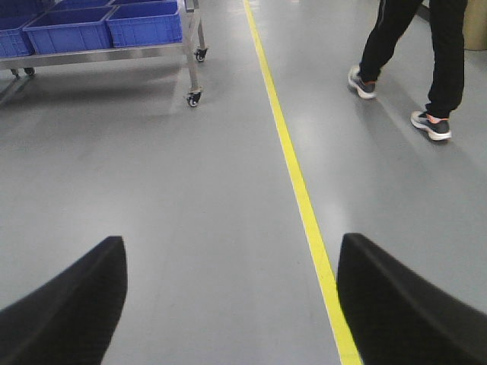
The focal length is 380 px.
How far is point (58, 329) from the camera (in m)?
0.075
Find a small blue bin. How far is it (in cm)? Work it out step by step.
Location: (146, 23)
Opposite edges: (109, 27), (180, 20)
Size in pixels = √((180 - 109)² + (27 - 20)²) = 71 px
Real size ≈ 41.6 cm
Depth = focal length · real size / size in pixels = 380 · 41.6 / 71 = 222.6 cm
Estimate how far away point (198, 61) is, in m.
2.947
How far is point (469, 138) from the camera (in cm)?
185.8
